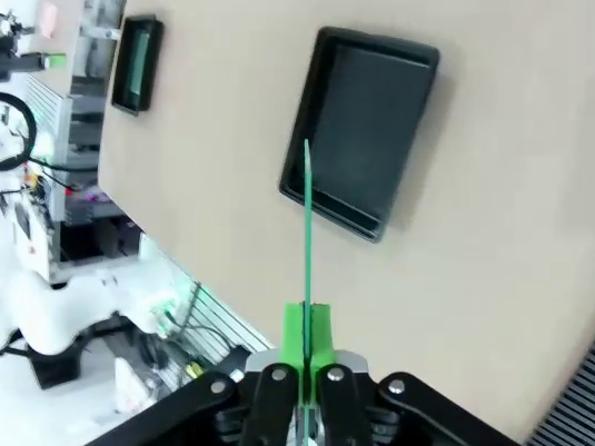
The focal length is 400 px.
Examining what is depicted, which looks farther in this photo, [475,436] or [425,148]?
[425,148]

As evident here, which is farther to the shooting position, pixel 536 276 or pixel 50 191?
pixel 50 191

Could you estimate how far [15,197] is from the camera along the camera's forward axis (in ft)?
6.80

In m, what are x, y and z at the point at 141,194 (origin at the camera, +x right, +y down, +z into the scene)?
(-0.299, -0.055, 0.726)

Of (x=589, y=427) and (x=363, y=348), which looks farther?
(x=363, y=348)

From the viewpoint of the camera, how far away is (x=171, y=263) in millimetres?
921

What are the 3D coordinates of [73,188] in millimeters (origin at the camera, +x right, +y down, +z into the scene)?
(-1107, -169, 1757)

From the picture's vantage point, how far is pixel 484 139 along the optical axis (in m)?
0.32

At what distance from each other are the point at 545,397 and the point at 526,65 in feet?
0.99

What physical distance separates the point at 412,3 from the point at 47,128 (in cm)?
189.1

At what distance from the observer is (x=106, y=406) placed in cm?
237.9

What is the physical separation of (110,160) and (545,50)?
83.2cm

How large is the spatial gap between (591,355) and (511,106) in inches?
8.81

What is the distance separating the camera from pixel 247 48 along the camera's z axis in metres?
0.50

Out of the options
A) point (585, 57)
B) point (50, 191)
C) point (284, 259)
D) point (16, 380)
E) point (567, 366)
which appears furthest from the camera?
point (16, 380)

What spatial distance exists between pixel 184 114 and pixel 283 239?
0.28 m

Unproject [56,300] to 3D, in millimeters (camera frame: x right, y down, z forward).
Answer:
(-505, 163, 717)

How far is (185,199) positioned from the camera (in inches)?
24.66

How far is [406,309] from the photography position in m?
0.39

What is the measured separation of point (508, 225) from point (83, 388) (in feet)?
9.74

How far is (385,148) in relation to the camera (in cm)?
38.8

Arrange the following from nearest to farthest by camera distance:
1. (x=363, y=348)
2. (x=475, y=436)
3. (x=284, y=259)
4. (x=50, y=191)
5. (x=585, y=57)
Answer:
(x=475, y=436), (x=585, y=57), (x=363, y=348), (x=284, y=259), (x=50, y=191)

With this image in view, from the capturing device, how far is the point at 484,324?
1.110 ft
